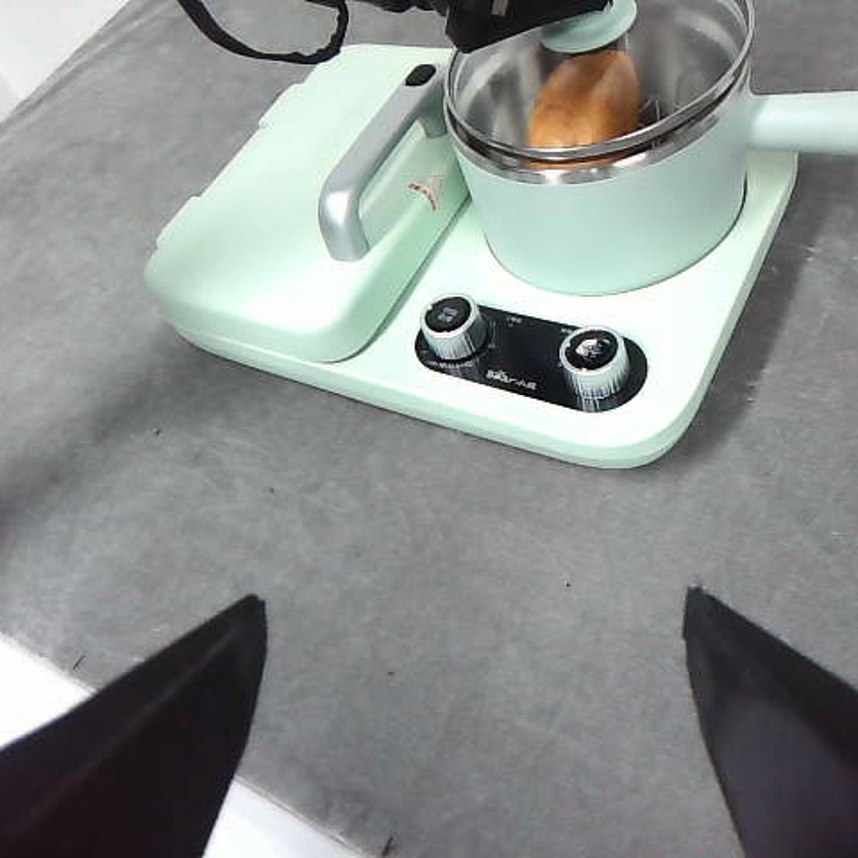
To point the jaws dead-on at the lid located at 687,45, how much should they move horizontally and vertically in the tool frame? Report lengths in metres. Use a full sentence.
The in-plane displacement from the gripper axis to the lid located at 687,45 amounts to 0.112m to the right and 0.105m up.

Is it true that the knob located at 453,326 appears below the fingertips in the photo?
No.

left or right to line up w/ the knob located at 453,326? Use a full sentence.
Aligning the TCP with the knob located at 453,326 requires a shift to the left.

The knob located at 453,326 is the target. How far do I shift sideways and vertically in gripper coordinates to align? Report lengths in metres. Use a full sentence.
In the gripper's own frame, pointing the fingers straight at the knob located at 453,326 calls for a shift of 0.011m to the left and 0.035m down.

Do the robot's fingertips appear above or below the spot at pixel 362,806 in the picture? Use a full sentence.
In the picture, the robot's fingertips are above the spot at pixel 362,806.

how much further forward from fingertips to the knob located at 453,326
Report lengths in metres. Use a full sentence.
The fingertips would draw even with the knob located at 453,326 after a forward move of 0.321m.

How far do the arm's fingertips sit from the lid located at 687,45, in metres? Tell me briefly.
Distance from the fingertips to the lid located at 687,45: 0.397m.

